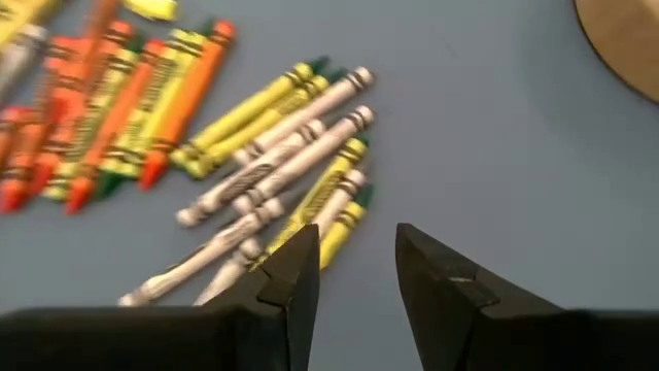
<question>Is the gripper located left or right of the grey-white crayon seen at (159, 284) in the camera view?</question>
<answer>right</answer>
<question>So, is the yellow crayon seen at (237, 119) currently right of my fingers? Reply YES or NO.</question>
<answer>NO</answer>
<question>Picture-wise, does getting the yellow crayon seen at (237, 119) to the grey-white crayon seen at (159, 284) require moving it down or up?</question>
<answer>down</answer>
